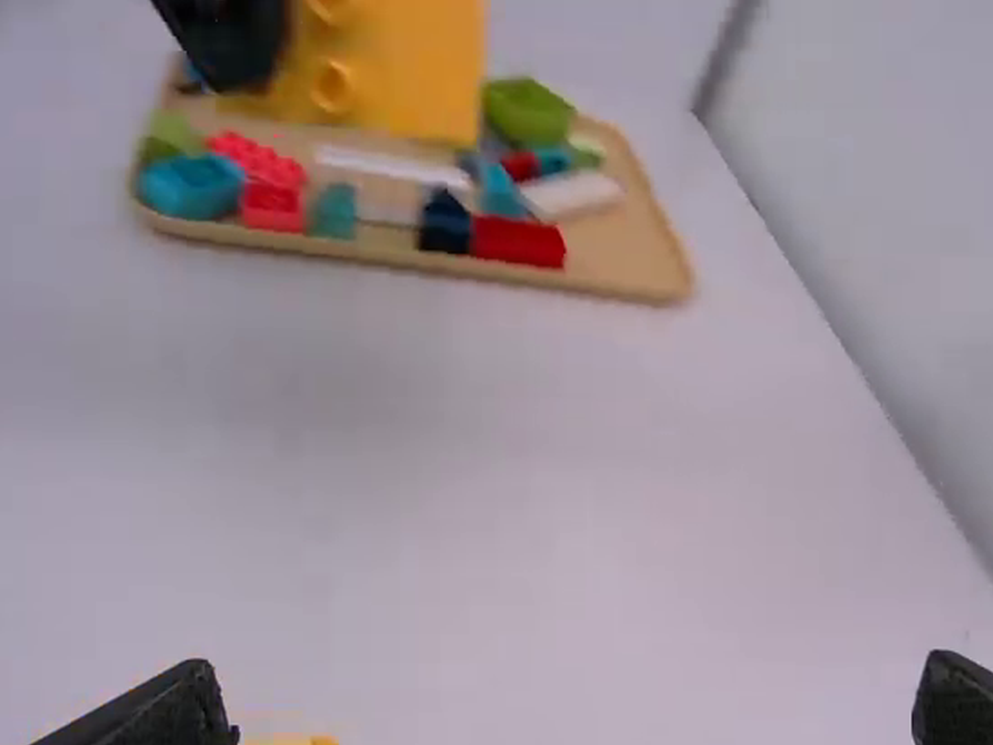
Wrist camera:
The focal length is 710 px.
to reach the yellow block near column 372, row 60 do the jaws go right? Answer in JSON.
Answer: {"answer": false}
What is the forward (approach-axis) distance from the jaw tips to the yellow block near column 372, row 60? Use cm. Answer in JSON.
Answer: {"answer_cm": 8.8}
